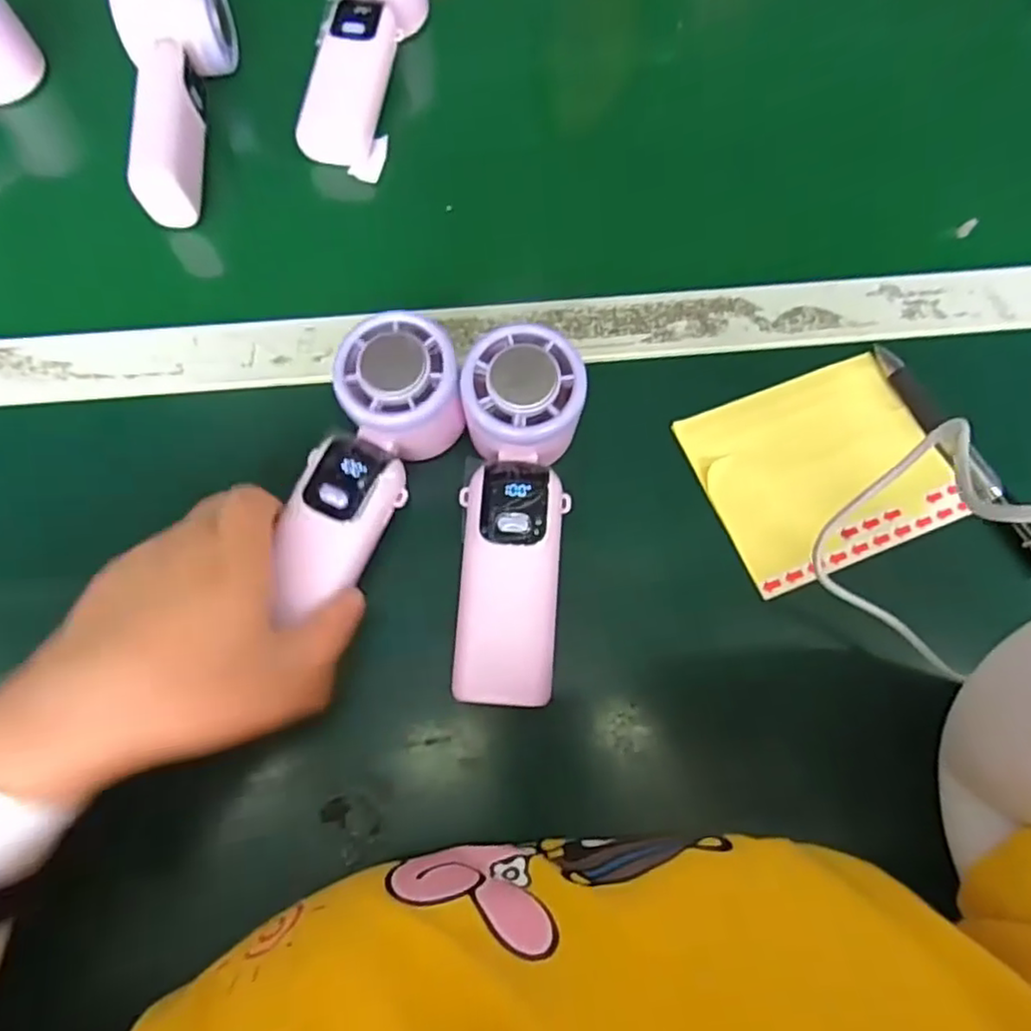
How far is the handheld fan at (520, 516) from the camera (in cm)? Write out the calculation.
Endpoints: (525, 324), (515, 706)
Physical size: about 17.7 cm
Size in pixels = sqrt((525 - 515)^2 + (706 - 324)^2) = 382 px
Focal length: about 670 px
Depth = focal length * physical size / size in pixels = 670 * 17.7 / 382 = 31.0 cm
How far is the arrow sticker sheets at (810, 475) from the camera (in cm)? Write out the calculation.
Endpoints: (716, 514), (922, 427)
Physical size: about 11.4 cm
Size in pixels = sqrt((922 - 716)^2 + (514 - 427)^2) = 224 px
Depth = focal length * physical size / size in pixels = 670 * 11.4 / 224 = 34.1 cm
